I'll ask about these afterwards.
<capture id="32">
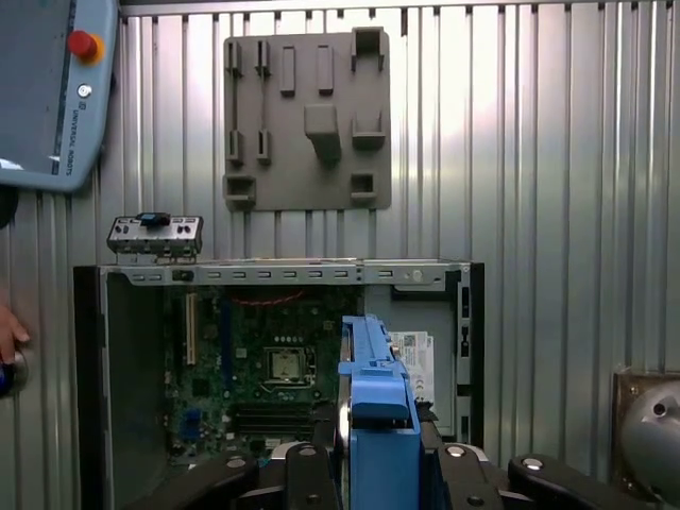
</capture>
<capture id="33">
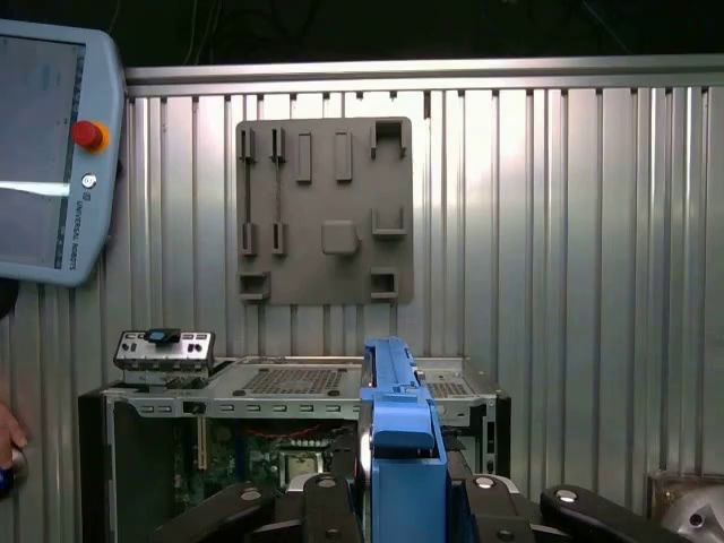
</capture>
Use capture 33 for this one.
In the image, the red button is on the left.
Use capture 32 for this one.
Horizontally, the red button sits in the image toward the left.
